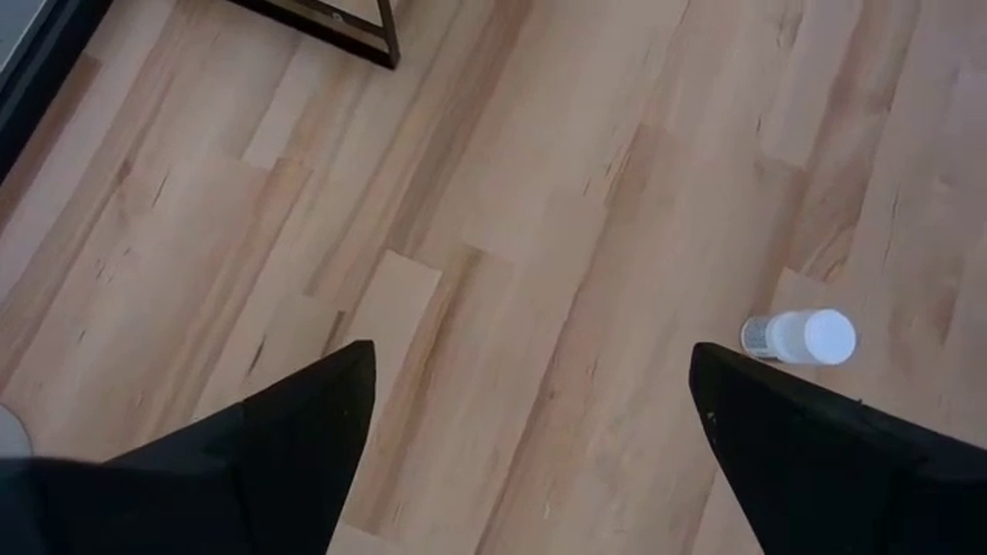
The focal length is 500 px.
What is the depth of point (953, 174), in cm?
39.7
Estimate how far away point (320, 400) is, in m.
0.078
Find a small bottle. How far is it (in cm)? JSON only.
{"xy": [807, 336], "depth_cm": 29.9}
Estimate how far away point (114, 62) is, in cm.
34.9
